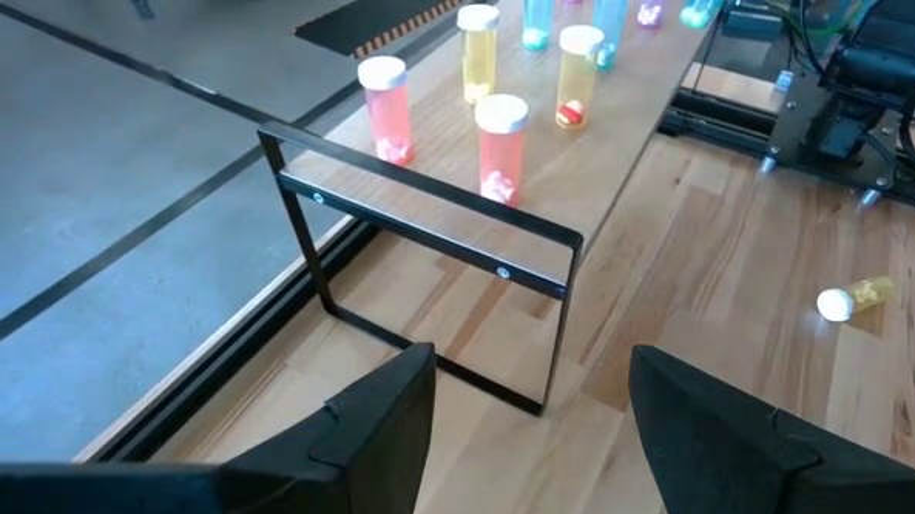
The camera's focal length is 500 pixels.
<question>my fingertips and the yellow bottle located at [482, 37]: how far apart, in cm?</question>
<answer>29.1 centimeters</answer>
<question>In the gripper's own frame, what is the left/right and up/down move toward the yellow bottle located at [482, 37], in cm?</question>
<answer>left: 2.1 centimeters; up: 9.6 centimeters</answer>
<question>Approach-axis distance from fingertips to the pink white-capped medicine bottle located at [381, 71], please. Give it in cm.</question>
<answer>20.5 centimeters</answer>
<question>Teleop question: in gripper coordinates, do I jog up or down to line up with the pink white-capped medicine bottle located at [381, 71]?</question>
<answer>up</answer>
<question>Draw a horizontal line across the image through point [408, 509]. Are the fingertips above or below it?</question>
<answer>above</answer>
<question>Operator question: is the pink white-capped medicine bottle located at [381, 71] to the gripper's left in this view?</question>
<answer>yes</answer>
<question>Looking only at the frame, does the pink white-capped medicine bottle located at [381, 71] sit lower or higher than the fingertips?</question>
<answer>higher</answer>
